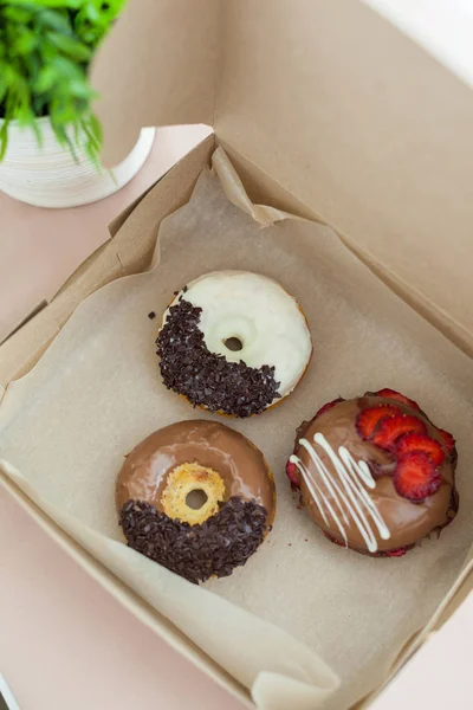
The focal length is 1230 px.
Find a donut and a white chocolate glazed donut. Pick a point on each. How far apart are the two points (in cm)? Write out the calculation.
Donut: pixel (375, 472), depth ~ 60.7 cm
White chocolate glazed donut: pixel (243, 328), depth ~ 65.9 cm
Gap across the image ~ 9.7 cm
Depth gap = 65.9 - 60.7 = 5.2 cm
Total distance = sqrt(gap across the image**2 + depth gap**2) = sqrt(9.7**2 + 5.2**2) = 11.0 cm
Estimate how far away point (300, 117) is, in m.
0.588
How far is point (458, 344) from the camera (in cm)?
63.7
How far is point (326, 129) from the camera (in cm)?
58.2
